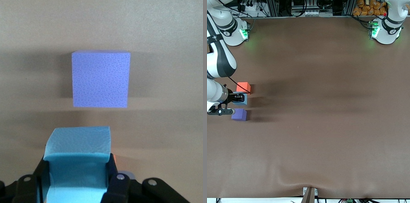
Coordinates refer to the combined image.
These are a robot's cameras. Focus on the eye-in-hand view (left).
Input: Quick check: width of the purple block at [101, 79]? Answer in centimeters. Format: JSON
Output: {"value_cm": 5.9}
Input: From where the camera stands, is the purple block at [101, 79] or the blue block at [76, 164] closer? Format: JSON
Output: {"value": "blue block"}
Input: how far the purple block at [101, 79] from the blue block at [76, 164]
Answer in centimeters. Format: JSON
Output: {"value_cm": 8.8}
